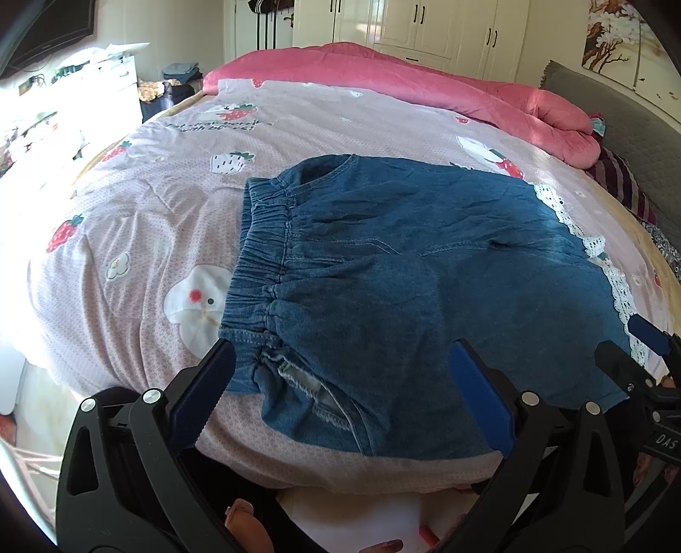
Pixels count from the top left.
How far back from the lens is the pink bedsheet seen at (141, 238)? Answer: 212 mm
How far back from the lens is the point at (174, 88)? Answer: 1134 mm
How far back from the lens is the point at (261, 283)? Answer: 176 mm
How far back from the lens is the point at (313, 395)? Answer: 135 mm
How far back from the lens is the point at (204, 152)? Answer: 340 mm
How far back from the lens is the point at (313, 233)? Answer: 222 mm
